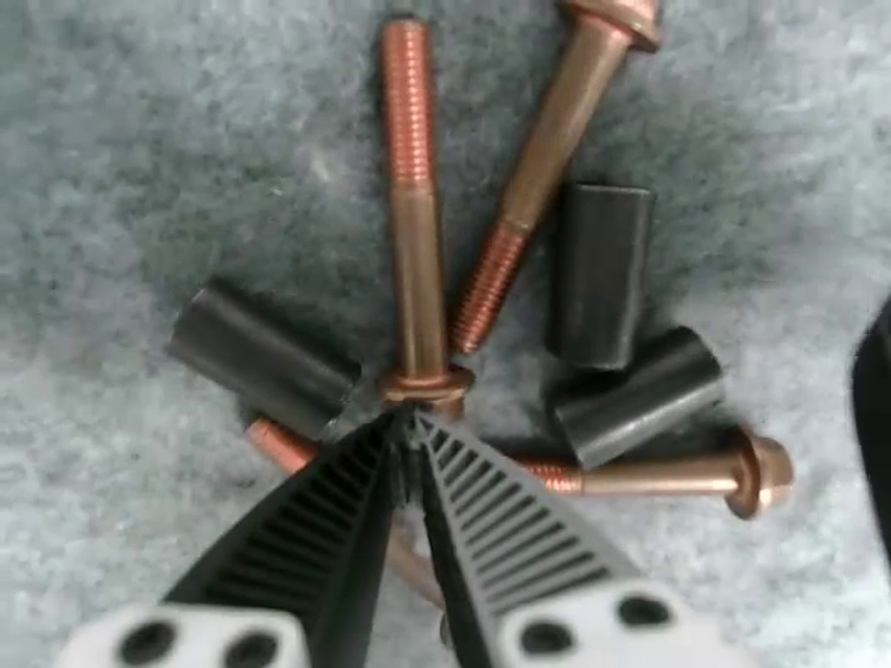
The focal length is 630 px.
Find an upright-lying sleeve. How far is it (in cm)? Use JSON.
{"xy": [600, 276], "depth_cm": 11.9}
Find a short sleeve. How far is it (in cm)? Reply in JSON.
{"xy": [638, 394], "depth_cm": 13.0}
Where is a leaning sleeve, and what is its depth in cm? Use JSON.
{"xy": [263, 363], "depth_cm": 12.4}
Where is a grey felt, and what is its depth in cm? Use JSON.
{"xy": [139, 169], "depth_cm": 12.2}
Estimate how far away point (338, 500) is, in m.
0.103
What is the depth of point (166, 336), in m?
0.132
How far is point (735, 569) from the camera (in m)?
0.158
